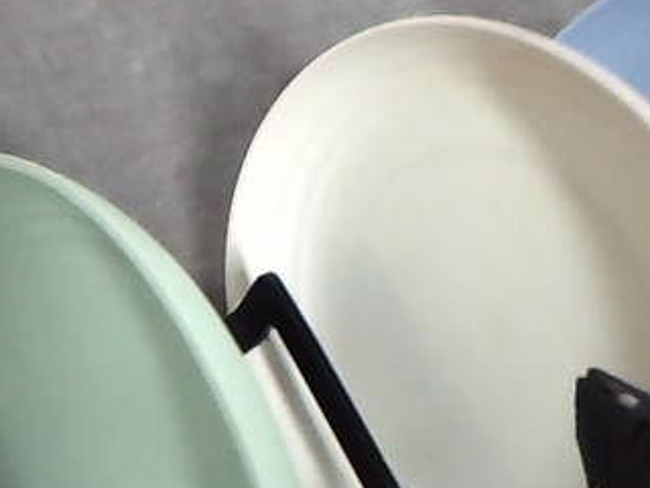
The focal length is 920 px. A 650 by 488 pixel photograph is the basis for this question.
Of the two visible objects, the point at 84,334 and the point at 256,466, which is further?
the point at 84,334

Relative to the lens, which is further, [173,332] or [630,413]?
[173,332]

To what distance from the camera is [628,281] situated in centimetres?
26.4

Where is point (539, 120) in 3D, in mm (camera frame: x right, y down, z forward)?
(62, -36, 273)

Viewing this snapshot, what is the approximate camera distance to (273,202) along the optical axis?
1.130 ft

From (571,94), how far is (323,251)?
119mm

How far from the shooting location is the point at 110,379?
229 millimetres

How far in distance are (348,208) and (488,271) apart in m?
0.06

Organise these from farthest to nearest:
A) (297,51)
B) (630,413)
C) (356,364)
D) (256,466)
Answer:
(297,51)
(356,364)
(256,466)
(630,413)

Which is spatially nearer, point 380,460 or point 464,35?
point 464,35

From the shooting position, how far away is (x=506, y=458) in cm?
30.5

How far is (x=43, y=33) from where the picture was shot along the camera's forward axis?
44.1 cm

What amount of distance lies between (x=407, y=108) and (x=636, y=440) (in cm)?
20.1

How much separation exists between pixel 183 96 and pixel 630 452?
0.36m

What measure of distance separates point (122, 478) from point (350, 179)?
14.1 centimetres

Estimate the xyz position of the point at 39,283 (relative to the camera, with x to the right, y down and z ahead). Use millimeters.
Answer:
(-75, 10, 239)

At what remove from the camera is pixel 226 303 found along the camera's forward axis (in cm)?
39.6

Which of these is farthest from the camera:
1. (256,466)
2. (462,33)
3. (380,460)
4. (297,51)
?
(297,51)

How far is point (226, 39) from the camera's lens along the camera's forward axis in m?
0.47

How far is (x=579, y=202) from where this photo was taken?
0.27 metres

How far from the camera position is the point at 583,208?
0.892 feet

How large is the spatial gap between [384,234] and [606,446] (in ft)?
0.67

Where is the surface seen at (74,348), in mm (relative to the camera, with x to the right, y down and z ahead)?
(-65, 27, 236)
